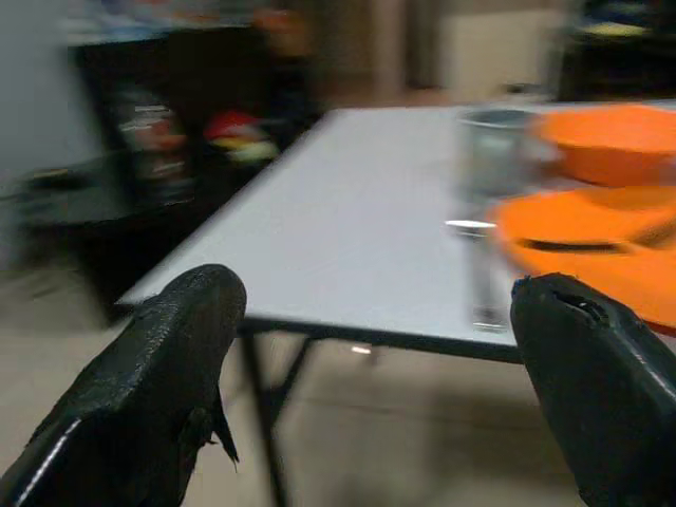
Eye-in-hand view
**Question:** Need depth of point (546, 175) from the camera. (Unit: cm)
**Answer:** The depth is 50.5 cm.

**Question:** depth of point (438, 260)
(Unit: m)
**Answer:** Looks like 0.376 m.

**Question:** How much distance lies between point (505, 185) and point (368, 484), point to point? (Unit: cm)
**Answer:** Straight line: 64.4 cm.

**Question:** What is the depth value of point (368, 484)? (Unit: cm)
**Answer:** Looks like 82.4 cm.

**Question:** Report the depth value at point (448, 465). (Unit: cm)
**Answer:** 84.6 cm, roughly.

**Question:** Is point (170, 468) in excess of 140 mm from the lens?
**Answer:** no

